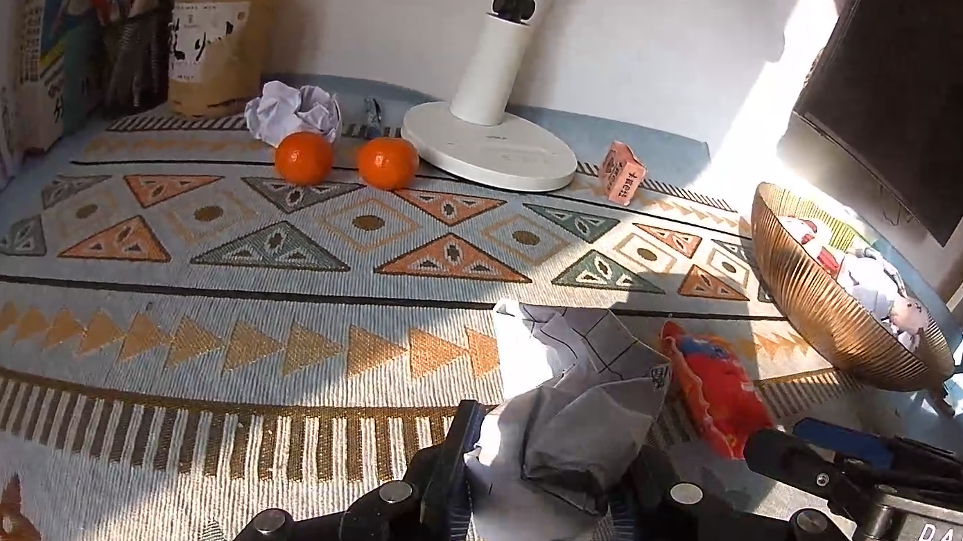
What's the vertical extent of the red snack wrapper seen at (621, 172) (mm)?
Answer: 40
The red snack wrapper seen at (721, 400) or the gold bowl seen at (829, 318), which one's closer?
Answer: red snack wrapper
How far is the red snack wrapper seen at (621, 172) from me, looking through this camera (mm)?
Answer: 351
